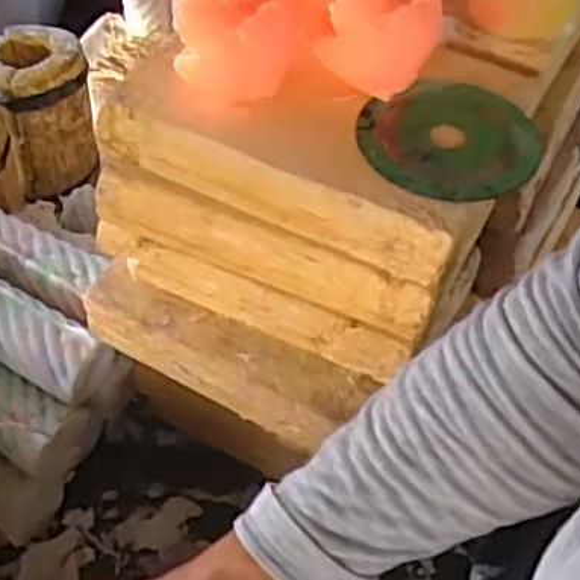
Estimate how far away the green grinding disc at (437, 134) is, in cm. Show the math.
Endpoints: (356, 140), (541, 140)
True span ≈ 9.8 cm
Span in pixels = 541 − 356 = 185 px
Focal length ≈ 850 px
Distance from the camera = focal length × true span / span in pixels = 850 × 9.8 / 185 = 45.0 cm
